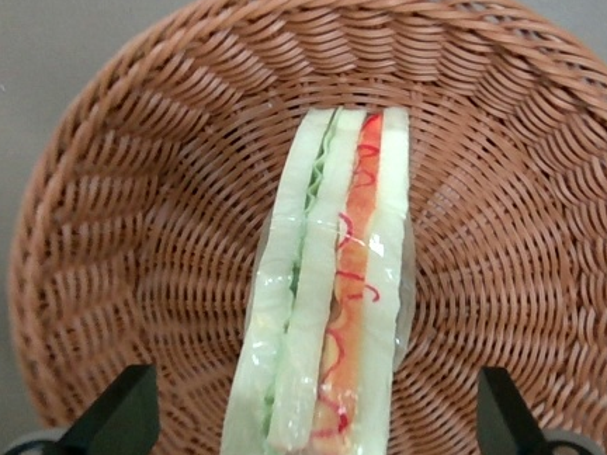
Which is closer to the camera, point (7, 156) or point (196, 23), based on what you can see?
point (196, 23)

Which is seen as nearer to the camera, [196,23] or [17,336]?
[196,23]

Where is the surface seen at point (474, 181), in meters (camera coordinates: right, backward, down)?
(0.081, -0.249, -0.022)

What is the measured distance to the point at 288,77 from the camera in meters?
0.253

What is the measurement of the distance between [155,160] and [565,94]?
0.600ft

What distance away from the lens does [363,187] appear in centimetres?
20.6

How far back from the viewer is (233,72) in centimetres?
23.8

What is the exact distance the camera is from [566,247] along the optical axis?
253mm

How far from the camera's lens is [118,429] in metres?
0.132

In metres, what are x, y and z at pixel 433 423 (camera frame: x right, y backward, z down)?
(0.068, -0.281, 0.101)

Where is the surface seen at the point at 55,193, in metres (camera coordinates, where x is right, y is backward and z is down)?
(-0.101, -0.234, -0.014)

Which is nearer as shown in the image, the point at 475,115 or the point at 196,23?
the point at 196,23

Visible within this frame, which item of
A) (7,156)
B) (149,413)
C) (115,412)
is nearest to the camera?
(115,412)

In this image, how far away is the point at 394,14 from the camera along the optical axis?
0.678 feet

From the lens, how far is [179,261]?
279mm

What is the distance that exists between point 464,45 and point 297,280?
114mm

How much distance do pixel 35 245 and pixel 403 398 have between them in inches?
7.30

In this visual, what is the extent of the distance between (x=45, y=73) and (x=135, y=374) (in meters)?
0.194

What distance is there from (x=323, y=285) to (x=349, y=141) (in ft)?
0.213

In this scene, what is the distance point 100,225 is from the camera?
26.0 cm

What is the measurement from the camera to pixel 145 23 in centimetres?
26.7

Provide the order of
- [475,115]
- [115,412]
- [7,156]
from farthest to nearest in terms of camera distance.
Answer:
1. [7,156]
2. [475,115]
3. [115,412]

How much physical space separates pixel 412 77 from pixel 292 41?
57 mm
